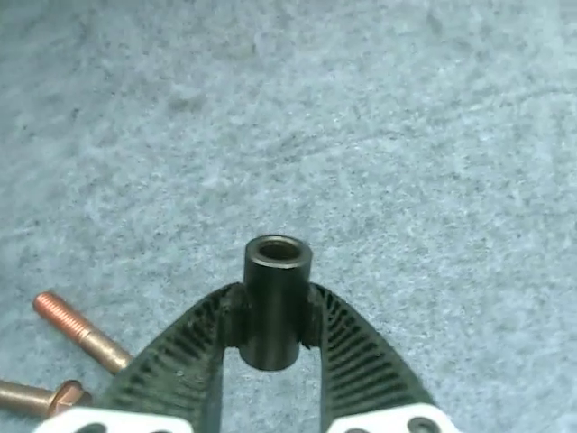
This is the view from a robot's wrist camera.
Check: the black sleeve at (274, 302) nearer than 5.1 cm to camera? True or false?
false

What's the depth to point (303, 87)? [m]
Relative to the camera, point (303, 87) sits at a depth of 0.194 m.

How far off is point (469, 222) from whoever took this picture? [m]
The distance between the lens and point (469, 222) is 0.180 m.

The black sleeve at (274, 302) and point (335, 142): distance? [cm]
The segment joining the black sleeve at (274, 302) and point (335, 142) has a length of 10.3 cm.

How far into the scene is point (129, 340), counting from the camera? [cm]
The distance from the camera to point (129, 340) is 17.3 cm.

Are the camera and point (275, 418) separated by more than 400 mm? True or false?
false

